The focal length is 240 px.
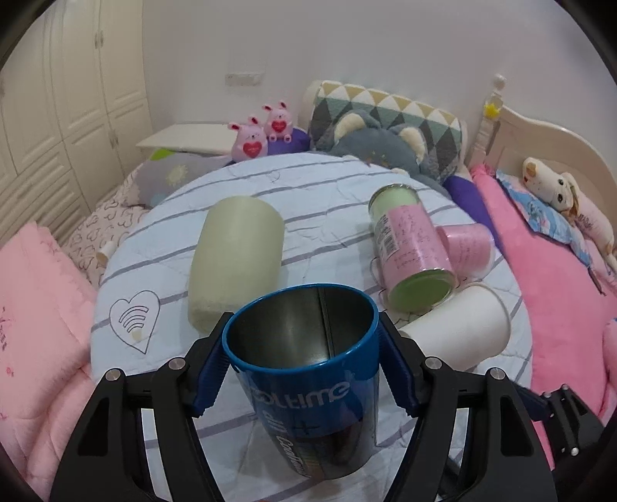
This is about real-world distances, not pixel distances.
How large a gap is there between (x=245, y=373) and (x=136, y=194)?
49.00 inches

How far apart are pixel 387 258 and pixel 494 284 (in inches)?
7.14

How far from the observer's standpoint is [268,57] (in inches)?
36.24

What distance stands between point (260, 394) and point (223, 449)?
0.109m

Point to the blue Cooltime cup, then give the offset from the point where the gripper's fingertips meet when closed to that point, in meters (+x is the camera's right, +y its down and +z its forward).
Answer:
(309, 379), offset (0.002, 0.004, -0.064)

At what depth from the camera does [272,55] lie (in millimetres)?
905

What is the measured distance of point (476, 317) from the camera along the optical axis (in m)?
0.136

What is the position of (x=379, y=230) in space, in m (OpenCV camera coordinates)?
(0.078, -0.024, 0.234)

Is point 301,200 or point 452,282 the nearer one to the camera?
point 452,282

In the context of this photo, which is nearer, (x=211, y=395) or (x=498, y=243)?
(x=211, y=395)

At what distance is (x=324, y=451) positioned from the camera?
81mm

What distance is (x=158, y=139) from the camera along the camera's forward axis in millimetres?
1162

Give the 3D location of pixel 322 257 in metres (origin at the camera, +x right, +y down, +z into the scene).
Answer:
(0.020, 0.004, 0.254)

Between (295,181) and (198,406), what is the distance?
0.336 m

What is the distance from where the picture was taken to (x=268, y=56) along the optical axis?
0.918m

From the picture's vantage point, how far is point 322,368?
0.066 meters

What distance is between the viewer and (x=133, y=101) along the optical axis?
116.8 cm

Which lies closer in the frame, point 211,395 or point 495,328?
point 211,395
